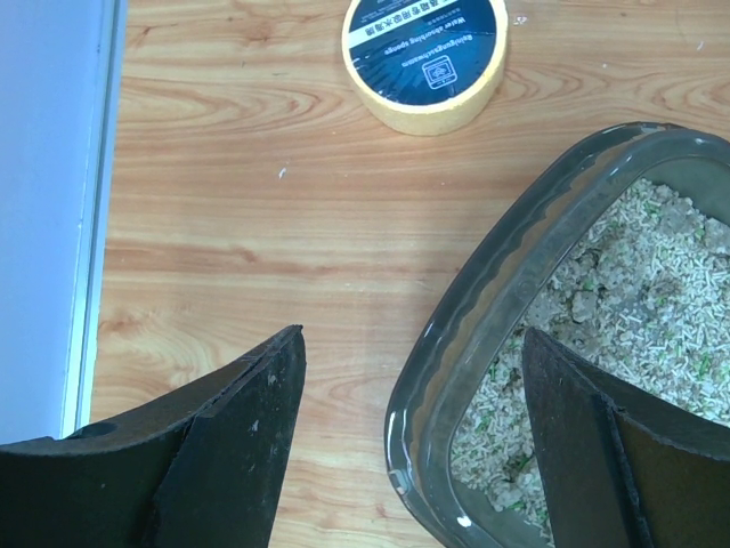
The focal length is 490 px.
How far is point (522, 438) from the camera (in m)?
0.304
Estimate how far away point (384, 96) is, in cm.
30.9
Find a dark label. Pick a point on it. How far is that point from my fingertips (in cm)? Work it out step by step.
Where the fingertips would meet: at (412, 336), depth ~ 14.9 cm
Dark label: at (420, 40), depth ~ 30.9 cm
Ahead = object depth - fingertip depth = 30.9 - 14.9 = 16.0 cm
Right of the fingertips ~ 0.3 cm
Down from the fingertips ~ -16.7 cm
Straight-line distance = sqrt(ahead**2 + right**2 + down**2) = sqrt(16.0**2 + 0.3**2 + (-16.7)**2) = 23.1 cm
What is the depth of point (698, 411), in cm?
29.7
